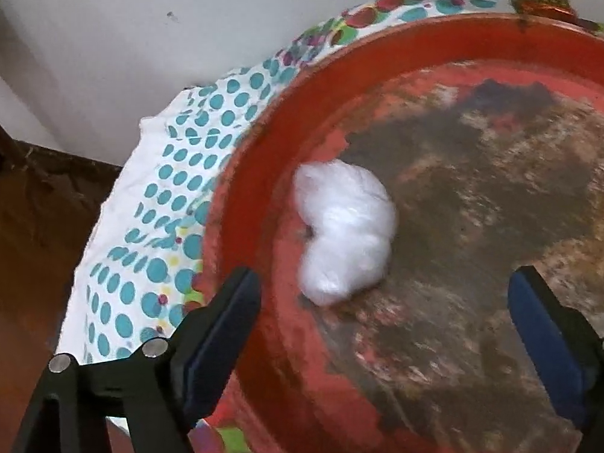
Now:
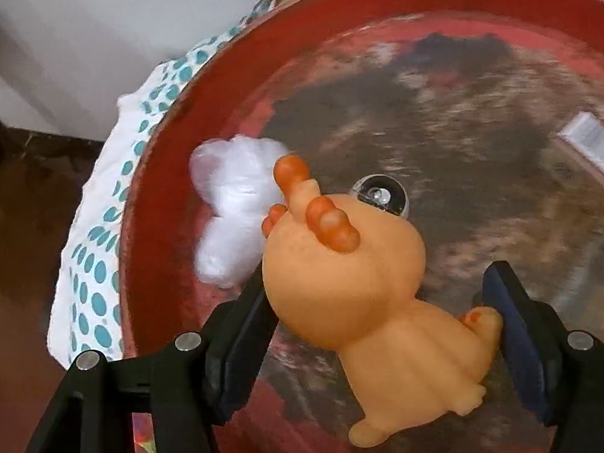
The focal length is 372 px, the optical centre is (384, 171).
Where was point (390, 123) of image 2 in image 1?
[461, 158]
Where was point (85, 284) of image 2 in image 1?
[108, 304]
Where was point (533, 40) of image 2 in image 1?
[573, 89]
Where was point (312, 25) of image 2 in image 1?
[380, 64]
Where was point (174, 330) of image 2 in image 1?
[258, 349]
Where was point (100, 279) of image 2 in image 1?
[127, 300]
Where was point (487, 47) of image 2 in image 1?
[537, 95]
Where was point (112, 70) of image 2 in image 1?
[130, 91]
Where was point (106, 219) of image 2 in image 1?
[129, 240]
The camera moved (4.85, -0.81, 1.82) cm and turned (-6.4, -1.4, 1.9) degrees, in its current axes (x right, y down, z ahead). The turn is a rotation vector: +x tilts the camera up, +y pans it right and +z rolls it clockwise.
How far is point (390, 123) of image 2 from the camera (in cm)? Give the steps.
In image 1: (461, 158)
Lens distortion: small
Corrected for the turn = (461, 158) rotated by (6.4, 1.4, -1.9) degrees = (470, 113)
Shift in x = 470 - 390 = 80 px
Pixels from centre = 470 - 384 = 86 px
Depth = (focal length × move right - pixels from centre × move ahead) / shift = (372 × 4.85 - 86 × 1.82) / 80 = (1804.2 - 156.52) / 80 = 1647.68 / 80 = 20.6 cm
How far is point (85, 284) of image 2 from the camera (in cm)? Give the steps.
In image 1: (108, 304)
Lens distortion: too large to triangulate
Depth by eye ≈ 28.8 cm
